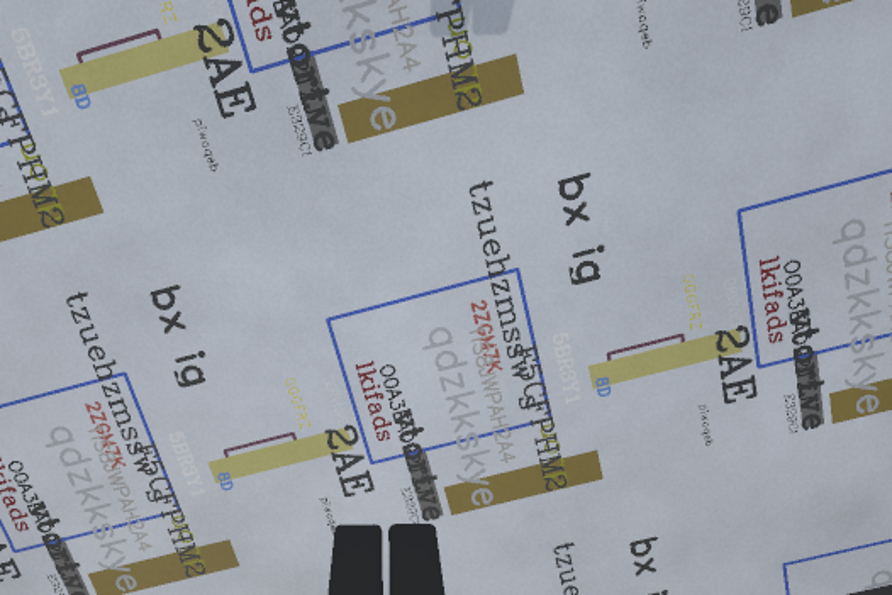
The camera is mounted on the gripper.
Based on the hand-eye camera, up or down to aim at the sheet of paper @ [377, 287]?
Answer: Up, in its own frame.
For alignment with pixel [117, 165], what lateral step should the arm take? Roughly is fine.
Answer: Approximately 0.06 meters left.
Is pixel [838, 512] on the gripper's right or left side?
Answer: Right, no doubt.
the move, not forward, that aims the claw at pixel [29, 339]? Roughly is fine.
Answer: Just 0.09 meters left and 0.02 meters up.
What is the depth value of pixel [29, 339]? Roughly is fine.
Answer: 0.16 meters.
